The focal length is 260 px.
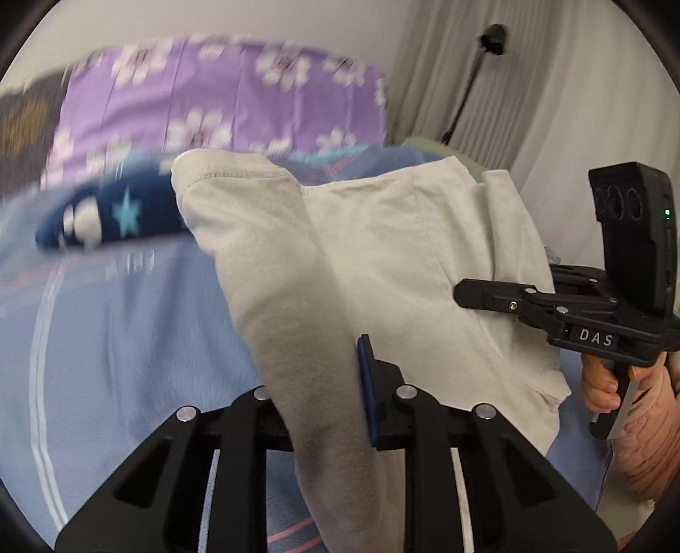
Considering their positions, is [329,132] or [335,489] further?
[329,132]

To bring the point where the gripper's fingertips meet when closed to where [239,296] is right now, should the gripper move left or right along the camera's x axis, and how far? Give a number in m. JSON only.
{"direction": "left", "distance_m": 0.033}

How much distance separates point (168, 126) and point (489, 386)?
1.00 m

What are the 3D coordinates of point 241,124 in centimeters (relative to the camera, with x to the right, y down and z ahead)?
(-34.3, -54.6, 77.7)

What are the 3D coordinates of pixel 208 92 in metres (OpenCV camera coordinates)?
(-0.456, -0.652, 0.669)

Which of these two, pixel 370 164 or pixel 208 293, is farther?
pixel 370 164

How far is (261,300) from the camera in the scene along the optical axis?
3.35 inches

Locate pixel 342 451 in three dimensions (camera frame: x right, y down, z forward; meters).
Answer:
(0.001, 0.052, 0.066)

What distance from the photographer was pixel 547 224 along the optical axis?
2.629ft

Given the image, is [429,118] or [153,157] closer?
[153,157]

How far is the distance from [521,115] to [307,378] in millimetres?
1290

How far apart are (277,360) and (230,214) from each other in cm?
6.7

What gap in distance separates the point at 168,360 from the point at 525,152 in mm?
1279

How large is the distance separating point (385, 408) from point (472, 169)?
1.06 m

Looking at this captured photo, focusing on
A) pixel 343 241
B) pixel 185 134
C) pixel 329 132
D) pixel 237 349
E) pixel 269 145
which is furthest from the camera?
pixel 329 132

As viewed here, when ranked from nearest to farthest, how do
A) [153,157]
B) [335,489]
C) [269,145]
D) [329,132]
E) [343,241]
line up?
[335,489] → [343,241] → [153,157] → [269,145] → [329,132]

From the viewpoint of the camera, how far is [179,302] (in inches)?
7.84

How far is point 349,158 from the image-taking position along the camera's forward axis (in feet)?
2.48

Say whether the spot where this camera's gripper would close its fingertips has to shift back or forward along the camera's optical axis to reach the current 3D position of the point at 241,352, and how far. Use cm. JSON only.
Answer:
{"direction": "forward", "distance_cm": 5.2}

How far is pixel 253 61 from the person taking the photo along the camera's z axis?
715 mm

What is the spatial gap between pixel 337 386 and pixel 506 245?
136mm

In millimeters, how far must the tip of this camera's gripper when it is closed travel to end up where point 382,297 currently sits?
40

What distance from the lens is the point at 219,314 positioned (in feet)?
0.67

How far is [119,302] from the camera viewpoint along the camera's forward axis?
176mm

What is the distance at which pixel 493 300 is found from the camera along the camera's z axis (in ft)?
0.44

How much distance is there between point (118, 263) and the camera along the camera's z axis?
21.4 centimetres

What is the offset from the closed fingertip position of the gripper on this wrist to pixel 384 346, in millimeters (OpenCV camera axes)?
(25, 1, 0)
